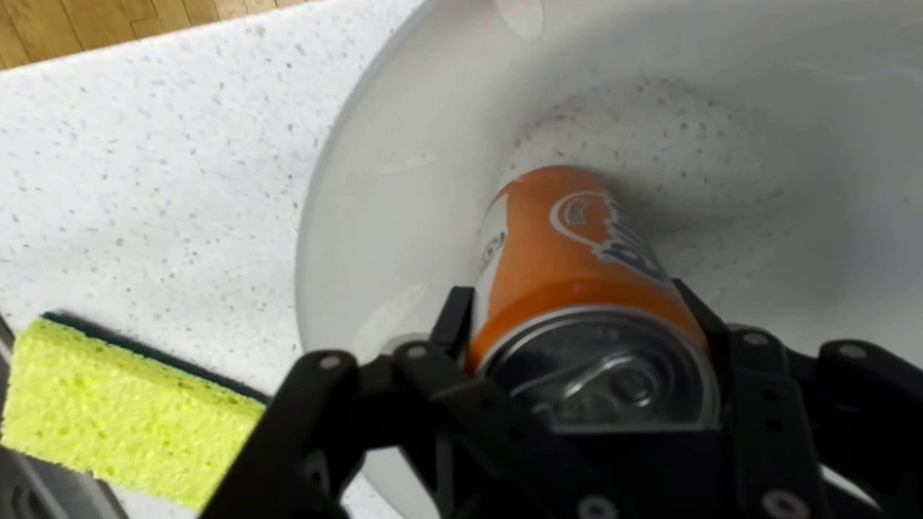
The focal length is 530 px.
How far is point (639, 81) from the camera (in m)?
0.185
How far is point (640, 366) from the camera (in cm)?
11.9
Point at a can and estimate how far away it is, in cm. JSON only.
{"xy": [591, 344], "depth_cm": 11.8}
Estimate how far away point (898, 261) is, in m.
0.206
